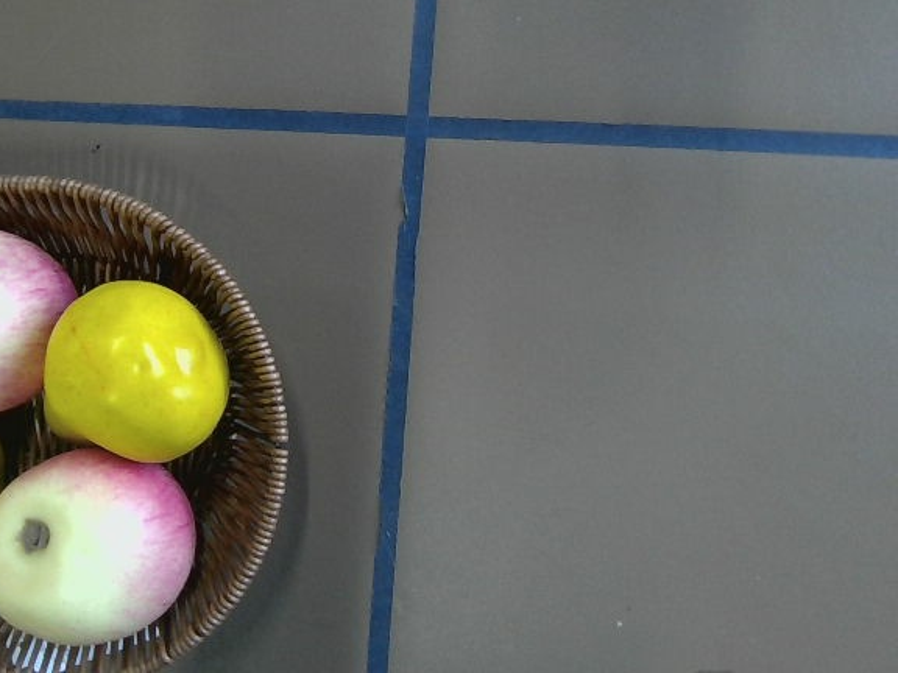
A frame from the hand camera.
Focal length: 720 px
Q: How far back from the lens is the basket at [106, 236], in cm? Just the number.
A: 33
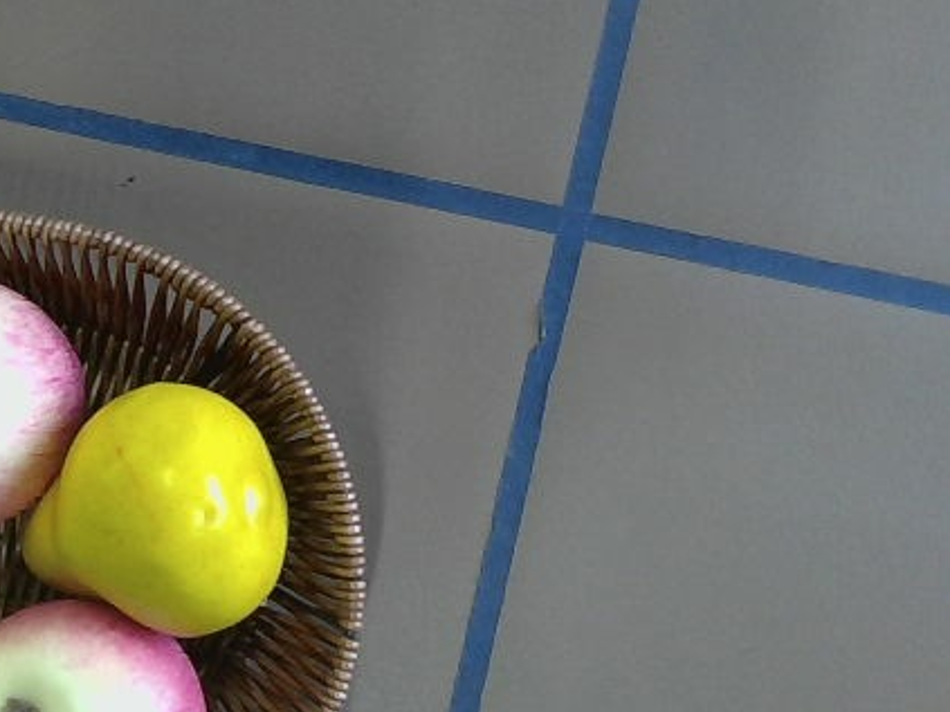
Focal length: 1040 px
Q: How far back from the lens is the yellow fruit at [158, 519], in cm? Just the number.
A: 29
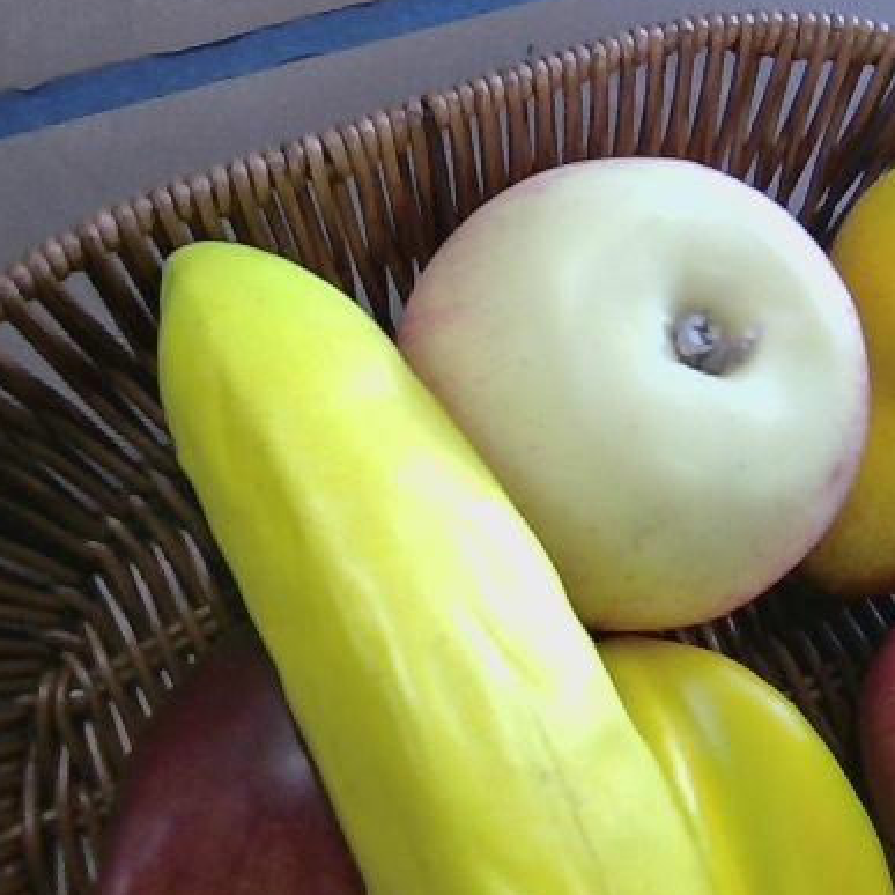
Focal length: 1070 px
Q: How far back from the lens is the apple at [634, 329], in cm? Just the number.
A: 16
